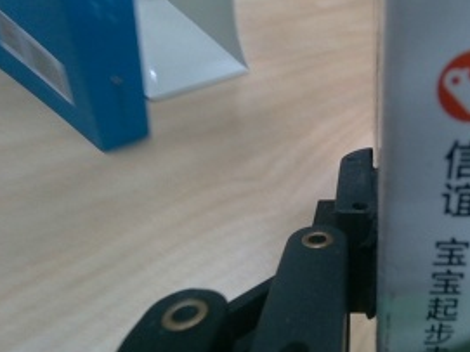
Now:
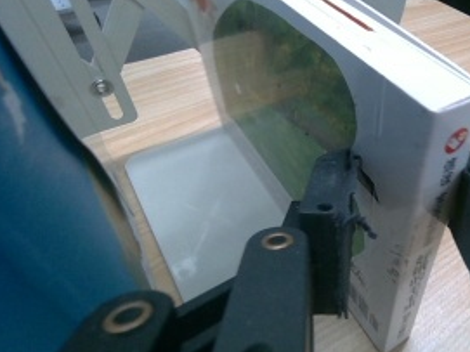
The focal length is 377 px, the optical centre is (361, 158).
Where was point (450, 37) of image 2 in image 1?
out of view
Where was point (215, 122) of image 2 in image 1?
out of view
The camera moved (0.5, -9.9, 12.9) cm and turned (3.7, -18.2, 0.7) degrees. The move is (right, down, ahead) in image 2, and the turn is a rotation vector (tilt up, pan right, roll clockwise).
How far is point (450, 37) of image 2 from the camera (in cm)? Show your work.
Match in image 1: out of view, so can't triangulate
Depth: about 38.6 cm
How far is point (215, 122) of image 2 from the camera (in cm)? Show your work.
Match in image 1: out of view, so can't triangulate
Depth: about 26.0 cm
